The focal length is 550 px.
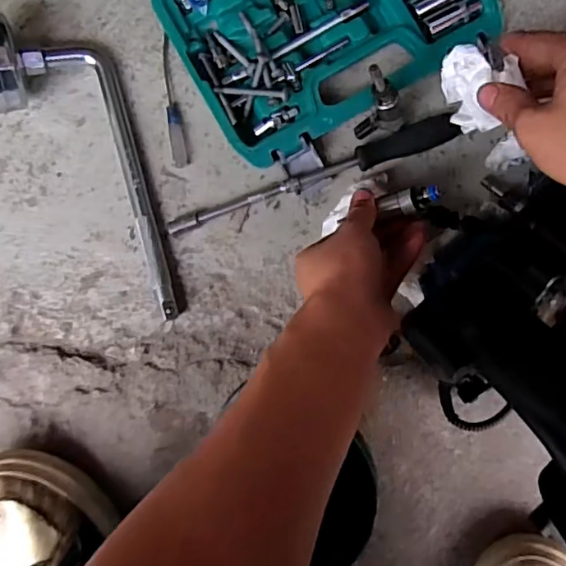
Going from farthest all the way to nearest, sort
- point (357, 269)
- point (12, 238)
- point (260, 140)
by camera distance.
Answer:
point (12, 238) > point (260, 140) > point (357, 269)

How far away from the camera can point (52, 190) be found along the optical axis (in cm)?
47.6

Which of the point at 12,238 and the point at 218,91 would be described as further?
the point at 12,238

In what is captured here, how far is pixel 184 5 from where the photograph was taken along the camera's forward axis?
439 millimetres

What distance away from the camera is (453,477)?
46.4 cm

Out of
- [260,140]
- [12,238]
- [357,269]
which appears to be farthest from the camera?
[12,238]

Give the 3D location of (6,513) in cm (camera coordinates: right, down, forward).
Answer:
(-20.1, 16.5, 43.6)

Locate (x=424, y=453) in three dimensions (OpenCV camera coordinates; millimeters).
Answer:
(116, 136, 461)

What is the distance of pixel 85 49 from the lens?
45.8 centimetres

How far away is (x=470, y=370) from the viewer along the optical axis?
35.3 centimetres

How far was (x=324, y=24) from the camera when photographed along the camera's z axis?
43.0cm

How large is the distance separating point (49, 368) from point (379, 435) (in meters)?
0.28

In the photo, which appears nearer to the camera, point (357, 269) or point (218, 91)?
point (357, 269)

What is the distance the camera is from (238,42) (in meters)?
0.45

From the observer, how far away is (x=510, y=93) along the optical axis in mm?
311

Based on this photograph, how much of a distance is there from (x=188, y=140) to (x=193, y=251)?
0.10 meters

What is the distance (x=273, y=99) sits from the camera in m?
0.42

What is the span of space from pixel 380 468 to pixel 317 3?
15.33 inches

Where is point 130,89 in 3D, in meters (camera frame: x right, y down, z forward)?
(-0.133, -0.170, 0.468)

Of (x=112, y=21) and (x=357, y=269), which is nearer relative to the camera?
(x=357, y=269)

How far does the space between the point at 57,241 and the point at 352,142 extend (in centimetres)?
26.5

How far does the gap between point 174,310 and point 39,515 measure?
6.87 inches

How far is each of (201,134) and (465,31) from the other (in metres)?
0.24
